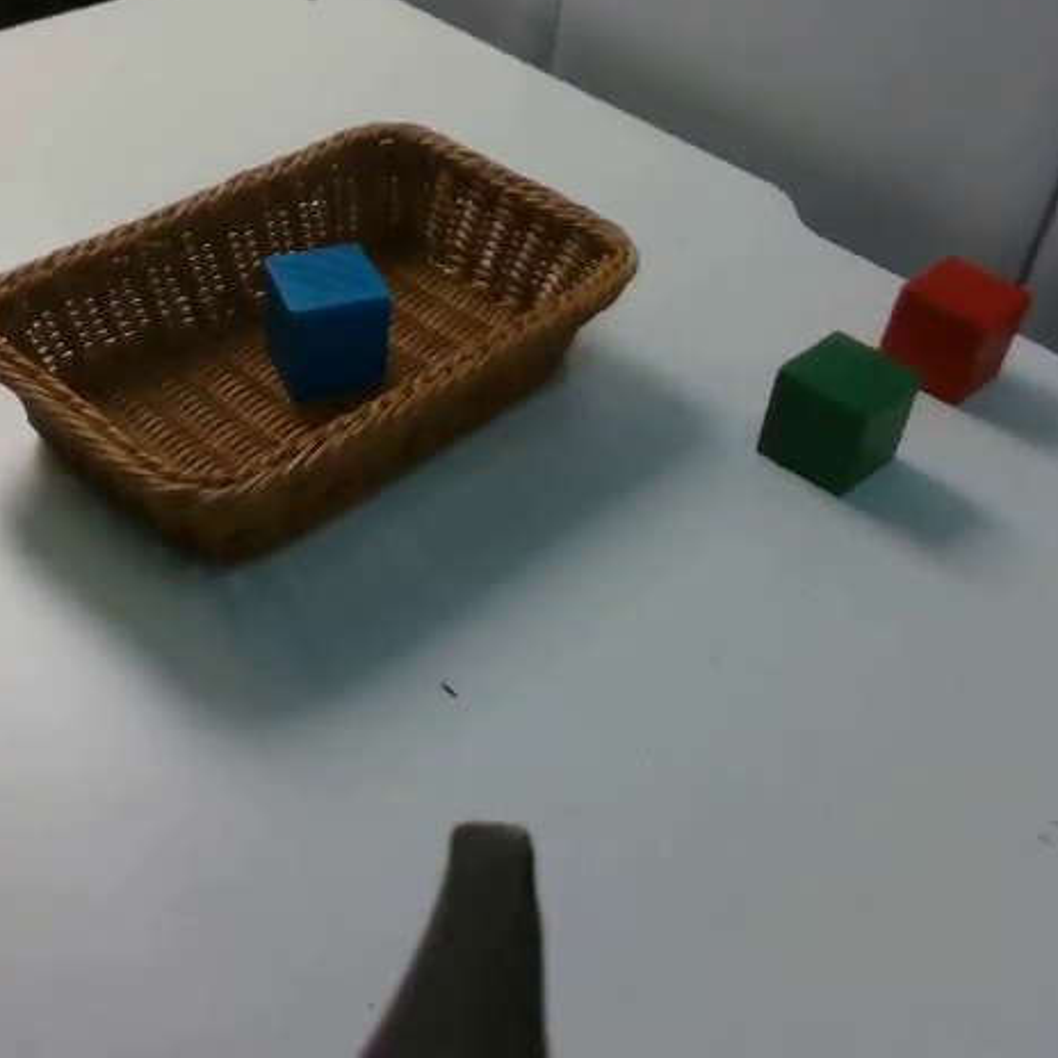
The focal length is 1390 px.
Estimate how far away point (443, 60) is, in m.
0.996
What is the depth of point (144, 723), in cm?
53.8
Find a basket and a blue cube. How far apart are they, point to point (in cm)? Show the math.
Basket: at (126, 338), depth: about 69.1 cm
Blue cube: at (329, 315), depth: about 64.5 cm
Offset in the image plane: about 10.3 cm
Depth offset = 69.1 - 64.5 = 4.6 cm
Distance = sqrt(offset in the image plane^2 + depth offset^2) = sqrt(10.3^2 + 4.6^2) = 11.3 cm
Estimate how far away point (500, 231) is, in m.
0.741
